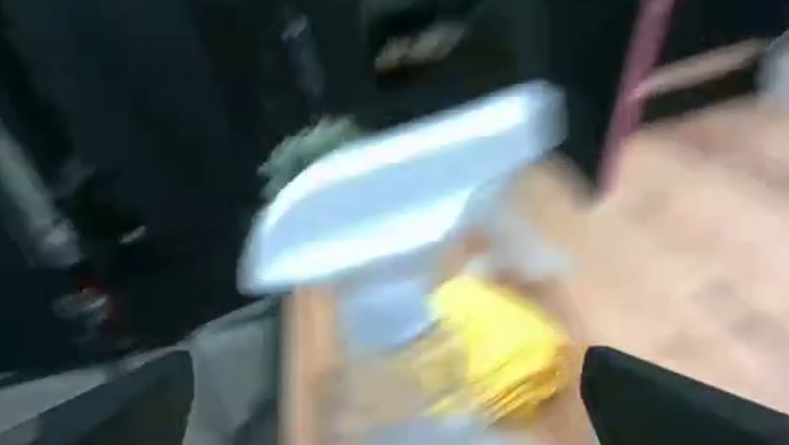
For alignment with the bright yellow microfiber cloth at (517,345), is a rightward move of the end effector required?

yes

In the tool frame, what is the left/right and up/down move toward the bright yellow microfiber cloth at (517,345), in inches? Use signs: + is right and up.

5.1, -5.4

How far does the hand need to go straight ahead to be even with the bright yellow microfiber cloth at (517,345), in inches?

10.5

